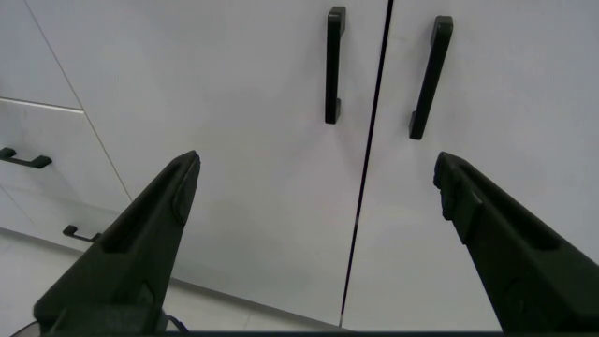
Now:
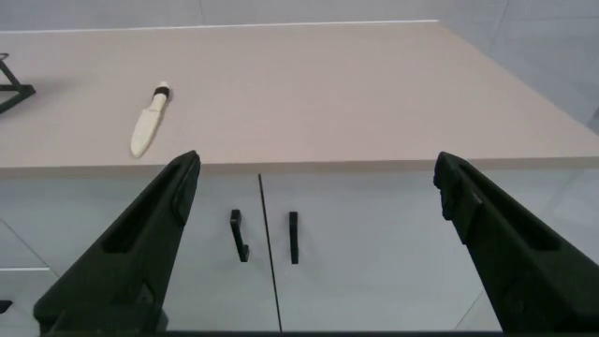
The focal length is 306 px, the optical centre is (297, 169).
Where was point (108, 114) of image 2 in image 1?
out of view
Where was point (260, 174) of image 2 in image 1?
out of view
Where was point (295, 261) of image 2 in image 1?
[416, 135]
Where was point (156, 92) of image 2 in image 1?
out of view
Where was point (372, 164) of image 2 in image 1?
out of view
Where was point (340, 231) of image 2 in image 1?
[515, 86]
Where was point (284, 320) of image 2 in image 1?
[353, 267]
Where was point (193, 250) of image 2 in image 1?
[256, 98]
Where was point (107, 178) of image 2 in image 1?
out of view
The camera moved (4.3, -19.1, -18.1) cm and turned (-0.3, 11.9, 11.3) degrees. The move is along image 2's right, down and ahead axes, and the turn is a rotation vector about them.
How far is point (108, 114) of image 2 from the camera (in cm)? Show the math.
Same point in image 1: out of view, so can't triangulate
Estimated depth: about 43.4 cm
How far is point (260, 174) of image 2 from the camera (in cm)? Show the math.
Same point in image 1: out of view, so can't triangulate
Estimated depth: about 38.0 cm
